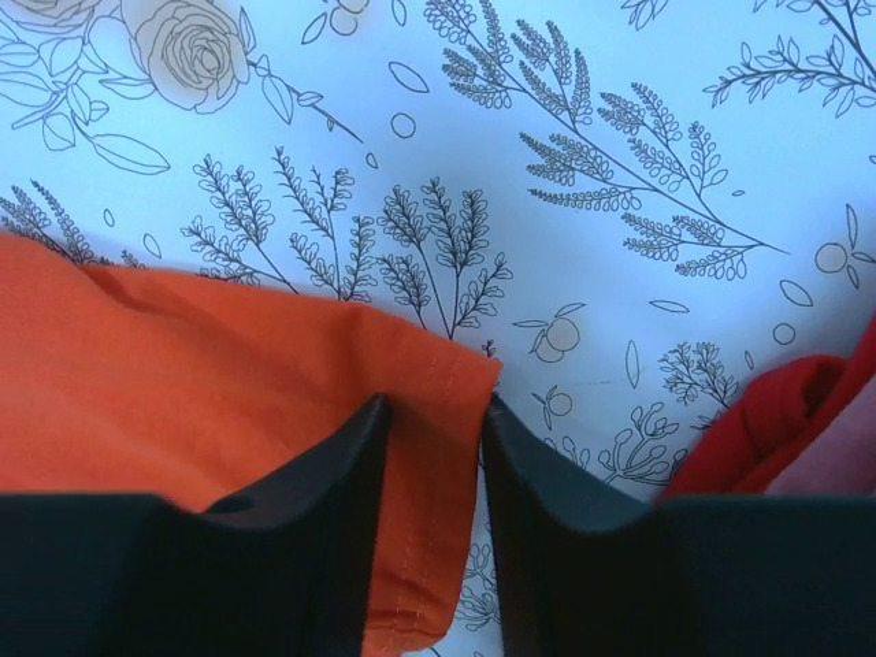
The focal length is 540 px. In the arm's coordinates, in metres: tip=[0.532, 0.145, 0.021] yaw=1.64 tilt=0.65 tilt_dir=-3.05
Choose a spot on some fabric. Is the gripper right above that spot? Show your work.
Fabric: pixel (838, 466)
Spot straight below the gripper: (433, 403)
Error right in the image ≈ 0.090 m
Error up in the image ≈ -0.001 m
Image right, in the arm's axes = (cos(yaw), sin(yaw)) = (cos(1.64), sin(1.64)) = (-0.069, 0.998)
Image up, in the arm's axes = (-sin(yaw), cos(yaw)) = (-0.998, -0.069)
Move = error right × image right + error up × image up = 0.090 × (-0.069, 0.998) + (-0.001) × (-0.998, -0.069) = (-0.005, 0.090) m
New position = tip + move = (0.532, 0.145) + (-0.005, 0.090) = (0.527, 0.235) m
Length of the move = √((-0.005)² + 0.090²) = 0.090 m
Lined up (within 0.02 m)? 0.090 ≥ 0.02, so no
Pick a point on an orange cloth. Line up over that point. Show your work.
Orange cloth: pixel (178, 386)
Spot straight below the gripper: (433, 403)
Error right in the image ≈ -0.069 m
Error up in the image ≈ 0.006 m
Image right, in the arm's axes = (cos(yaw), sin(yaw)) = (cos(1.64), sin(1.64)) = (-0.069, 0.998)
Image up, in the arm's axes = (-sin(yaw), cos(yaw)) = (-0.998, -0.069)
Move = error right × image right + error up × image up = -0.069 × (-0.069, 0.998) + 0.006 × (-0.998, -0.069) = (-0.001, -0.069) m
New position = tip + move = (0.532, 0.145) + (-0.001, -0.069) = (0.531, 0.076) m
Length of the move = √((-0.001)² + (-0.069)²) = 0.069 m
Lined up before moving (within 0.02 m)? 0.069 ≥ 0.02, so no
